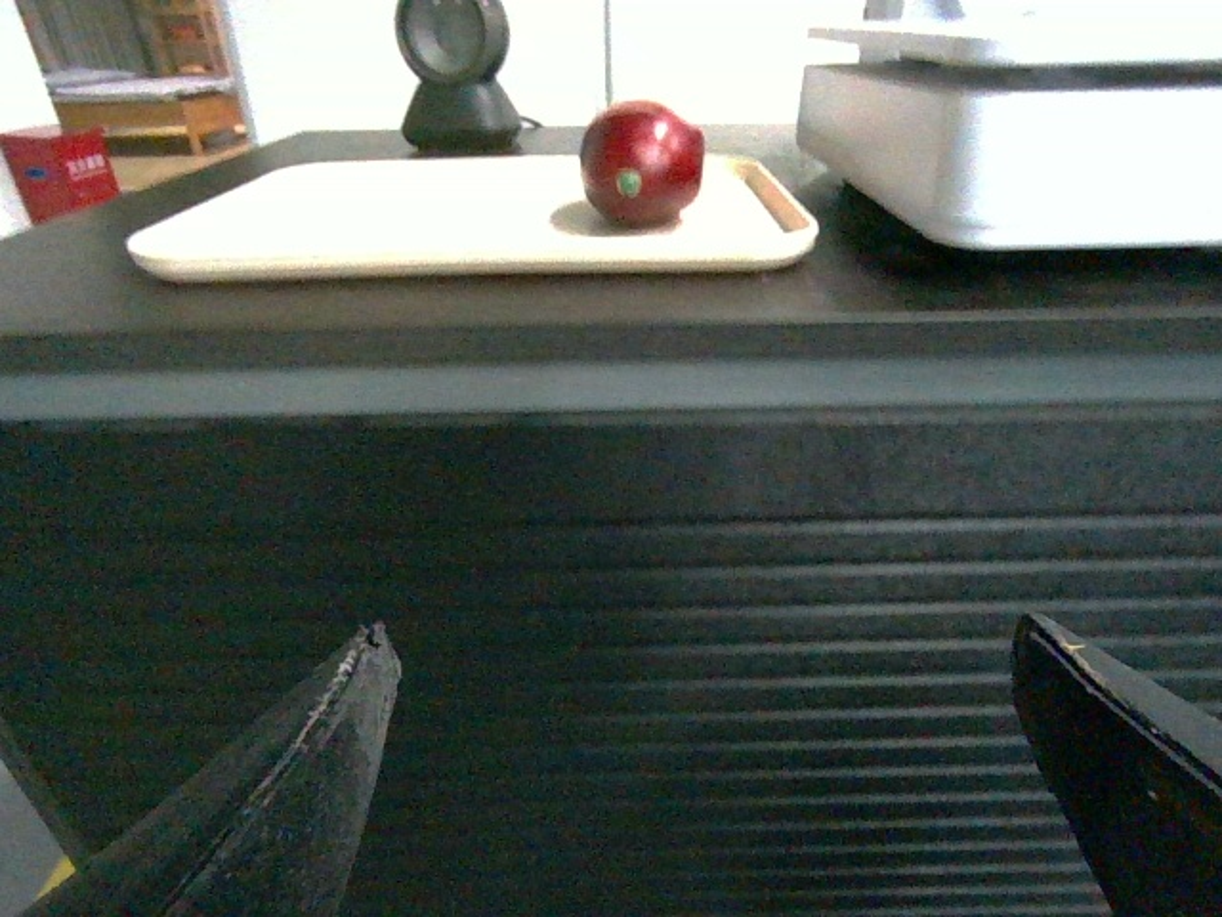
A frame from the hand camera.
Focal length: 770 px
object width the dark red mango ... 60mm
